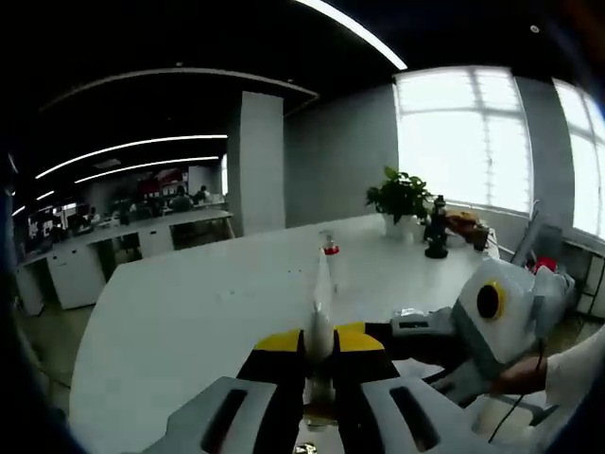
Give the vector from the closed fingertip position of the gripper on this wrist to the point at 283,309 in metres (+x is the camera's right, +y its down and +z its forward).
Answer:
(-0.062, 0.109, 0.300)

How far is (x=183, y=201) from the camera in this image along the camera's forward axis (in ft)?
11.20

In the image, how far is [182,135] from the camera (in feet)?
10.82

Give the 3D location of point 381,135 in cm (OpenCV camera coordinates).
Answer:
(91.0, -134.6, 227.8)

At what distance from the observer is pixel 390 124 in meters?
2.12

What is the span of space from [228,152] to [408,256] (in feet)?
10.02

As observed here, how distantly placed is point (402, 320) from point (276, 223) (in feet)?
9.68

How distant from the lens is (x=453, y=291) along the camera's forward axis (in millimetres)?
434

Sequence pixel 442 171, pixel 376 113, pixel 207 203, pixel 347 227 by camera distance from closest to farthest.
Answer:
pixel 347 227
pixel 442 171
pixel 376 113
pixel 207 203

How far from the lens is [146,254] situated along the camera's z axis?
1.59 metres

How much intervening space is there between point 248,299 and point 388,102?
108.58 inches

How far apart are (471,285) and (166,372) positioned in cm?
41.5

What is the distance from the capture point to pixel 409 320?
14.0 cm

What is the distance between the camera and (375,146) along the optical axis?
2.38 meters

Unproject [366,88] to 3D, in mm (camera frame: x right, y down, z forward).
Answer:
(780, -2160, 2221)

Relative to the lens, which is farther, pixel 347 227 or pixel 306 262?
pixel 347 227

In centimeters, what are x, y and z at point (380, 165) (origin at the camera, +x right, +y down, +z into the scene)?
(89.3, -95.5, 239.3)

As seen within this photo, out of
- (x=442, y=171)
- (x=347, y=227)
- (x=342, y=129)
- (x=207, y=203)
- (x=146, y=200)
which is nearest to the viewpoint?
(x=347, y=227)

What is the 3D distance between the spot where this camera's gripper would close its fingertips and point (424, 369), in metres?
0.26

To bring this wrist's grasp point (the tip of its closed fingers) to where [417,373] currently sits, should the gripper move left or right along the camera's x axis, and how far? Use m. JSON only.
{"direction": "right", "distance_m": 0.164}

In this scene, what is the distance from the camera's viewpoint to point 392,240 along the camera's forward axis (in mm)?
946

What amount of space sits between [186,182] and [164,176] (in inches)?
25.85

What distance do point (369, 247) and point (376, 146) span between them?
6.760ft

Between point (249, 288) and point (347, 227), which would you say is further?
point (347, 227)

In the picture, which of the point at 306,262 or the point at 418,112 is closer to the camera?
the point at 306,262

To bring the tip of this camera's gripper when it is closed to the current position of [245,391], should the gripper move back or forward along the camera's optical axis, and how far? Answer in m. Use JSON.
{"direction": "back", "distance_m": 0.073}

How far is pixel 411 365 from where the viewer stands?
9.53 inches
